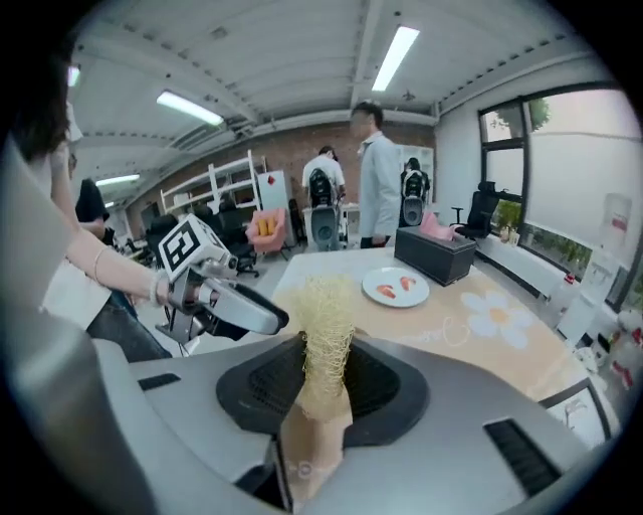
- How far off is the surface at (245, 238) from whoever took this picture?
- 239 cm
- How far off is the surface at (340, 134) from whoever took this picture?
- 264 cm
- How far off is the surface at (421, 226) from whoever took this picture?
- 41 cm
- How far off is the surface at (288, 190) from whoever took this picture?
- 291 cm
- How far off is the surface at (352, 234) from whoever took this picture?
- 312 cm
